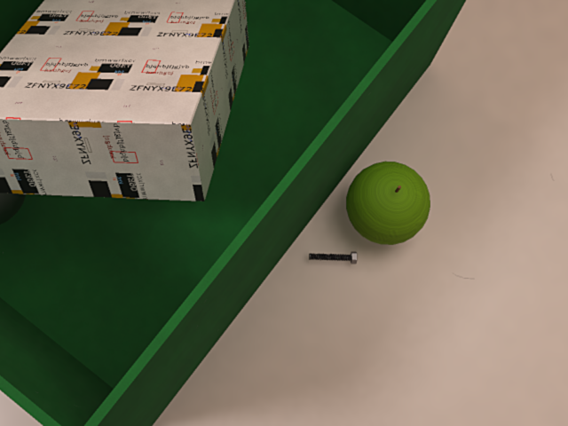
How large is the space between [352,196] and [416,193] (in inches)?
1.96

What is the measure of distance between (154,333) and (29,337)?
10.2 centimetres

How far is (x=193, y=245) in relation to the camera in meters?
0.518

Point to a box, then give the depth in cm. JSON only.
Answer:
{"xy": [107, 99], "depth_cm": 37.4}

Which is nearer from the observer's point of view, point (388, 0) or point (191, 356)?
point (191, 356)

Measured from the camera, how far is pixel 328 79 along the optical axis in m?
0.569

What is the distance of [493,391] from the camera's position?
50.2 centimetres

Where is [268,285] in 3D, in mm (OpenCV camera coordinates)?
(-13, 60, 516)

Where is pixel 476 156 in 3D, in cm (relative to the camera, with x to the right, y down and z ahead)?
(17.3, -5.1, 55.9)

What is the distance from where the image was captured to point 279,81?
22.25 inches

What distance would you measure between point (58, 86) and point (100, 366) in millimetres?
222

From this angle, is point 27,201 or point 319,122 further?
point 319,122

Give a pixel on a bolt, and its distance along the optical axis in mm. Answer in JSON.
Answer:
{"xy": [335, 256], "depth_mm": 519}

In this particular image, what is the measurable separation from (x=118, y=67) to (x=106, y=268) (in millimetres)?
180

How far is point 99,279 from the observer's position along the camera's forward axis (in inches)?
19.94

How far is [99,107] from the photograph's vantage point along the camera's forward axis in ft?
1.208

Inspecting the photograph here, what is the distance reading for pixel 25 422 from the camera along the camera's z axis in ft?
1.562

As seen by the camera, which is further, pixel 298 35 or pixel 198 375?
pixel 298 35

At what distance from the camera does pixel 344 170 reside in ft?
1.692
